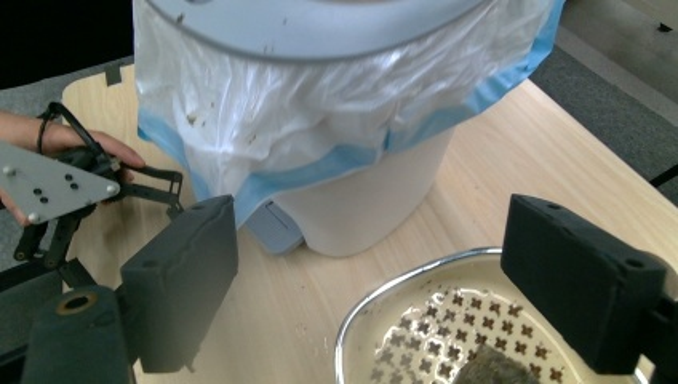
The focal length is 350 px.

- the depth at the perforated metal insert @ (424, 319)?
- 21.3 centimetres
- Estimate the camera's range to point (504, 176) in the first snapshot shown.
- 38.9 centimetres
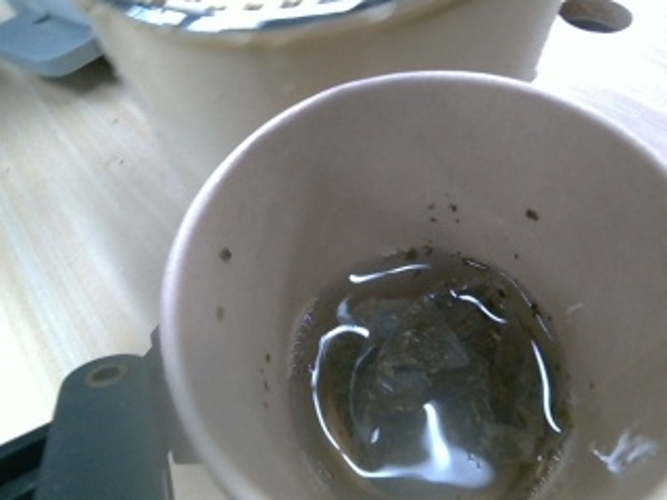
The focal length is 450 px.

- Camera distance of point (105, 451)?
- 5.6 centimetres
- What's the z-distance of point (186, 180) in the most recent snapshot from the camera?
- 24.3 centimetres
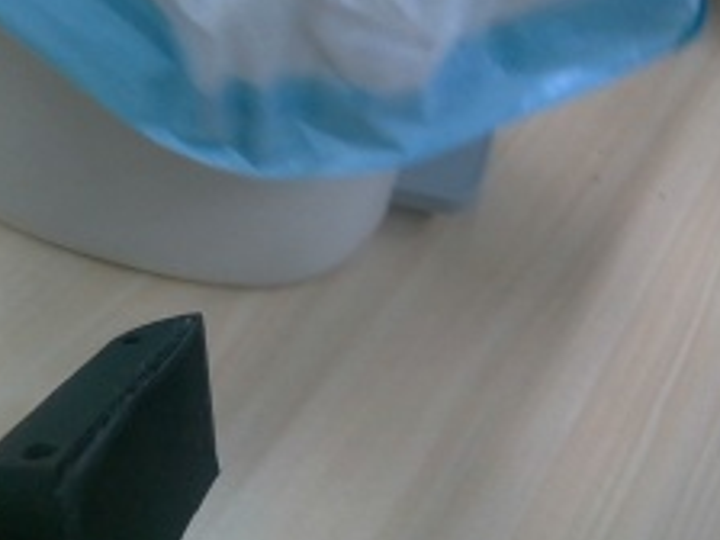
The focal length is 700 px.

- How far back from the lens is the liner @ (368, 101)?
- 12.9 centimetres
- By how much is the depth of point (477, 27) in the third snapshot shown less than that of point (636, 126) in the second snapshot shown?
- 10.3 centimetres
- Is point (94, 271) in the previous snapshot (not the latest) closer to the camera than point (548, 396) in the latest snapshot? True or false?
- true
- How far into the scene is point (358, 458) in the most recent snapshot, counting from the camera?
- 23.5 centimetres
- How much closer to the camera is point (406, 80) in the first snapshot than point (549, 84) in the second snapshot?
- 11.2 centimetres
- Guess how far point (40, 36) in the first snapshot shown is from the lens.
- 115.8 centimetres
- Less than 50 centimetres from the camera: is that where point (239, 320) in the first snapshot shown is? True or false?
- true
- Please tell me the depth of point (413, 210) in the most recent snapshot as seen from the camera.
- 28.7 centimetres
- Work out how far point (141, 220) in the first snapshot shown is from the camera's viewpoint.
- 37.7 centimetres
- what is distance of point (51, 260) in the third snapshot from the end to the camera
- 30.3 centimetres
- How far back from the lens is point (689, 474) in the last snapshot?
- 24.1 centimetres
